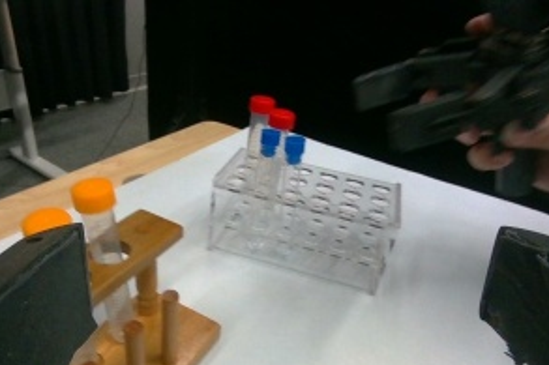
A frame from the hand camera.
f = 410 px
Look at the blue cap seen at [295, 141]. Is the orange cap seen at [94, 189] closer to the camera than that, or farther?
closer
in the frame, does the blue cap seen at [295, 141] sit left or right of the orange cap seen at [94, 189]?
right
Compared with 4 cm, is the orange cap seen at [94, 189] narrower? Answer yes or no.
yes
